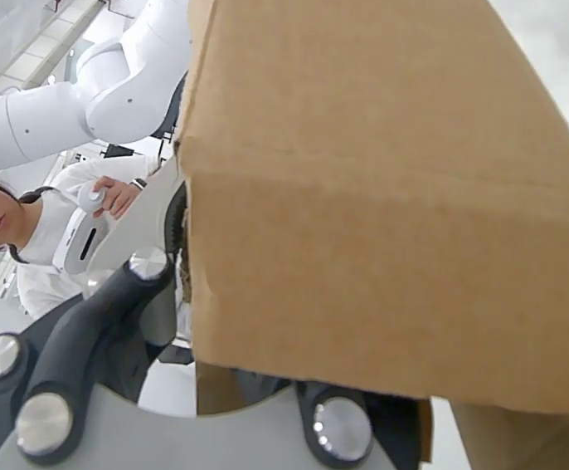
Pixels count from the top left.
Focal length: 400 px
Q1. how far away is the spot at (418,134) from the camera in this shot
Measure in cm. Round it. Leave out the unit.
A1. 7

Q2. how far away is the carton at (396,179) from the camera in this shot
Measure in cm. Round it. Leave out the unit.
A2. 7

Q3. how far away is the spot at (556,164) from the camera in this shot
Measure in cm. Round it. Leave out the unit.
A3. 7

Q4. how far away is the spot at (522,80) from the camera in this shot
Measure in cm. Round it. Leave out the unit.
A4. 8

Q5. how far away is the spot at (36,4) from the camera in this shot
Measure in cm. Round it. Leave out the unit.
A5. 482

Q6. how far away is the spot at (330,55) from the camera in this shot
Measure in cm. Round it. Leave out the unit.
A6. 8

